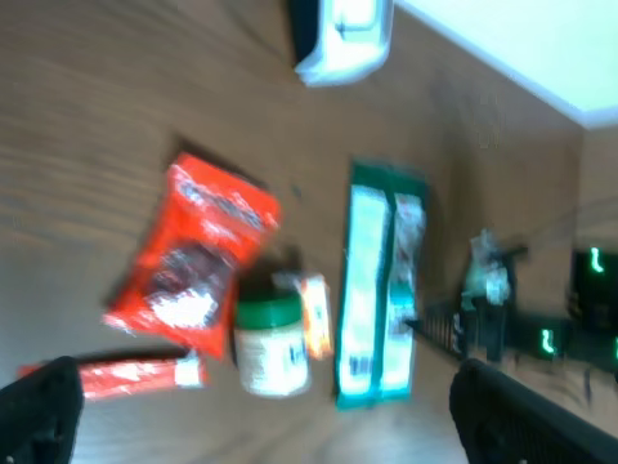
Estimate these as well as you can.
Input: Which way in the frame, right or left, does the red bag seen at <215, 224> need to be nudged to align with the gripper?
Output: right
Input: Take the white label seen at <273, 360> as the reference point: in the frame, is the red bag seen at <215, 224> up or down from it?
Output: up
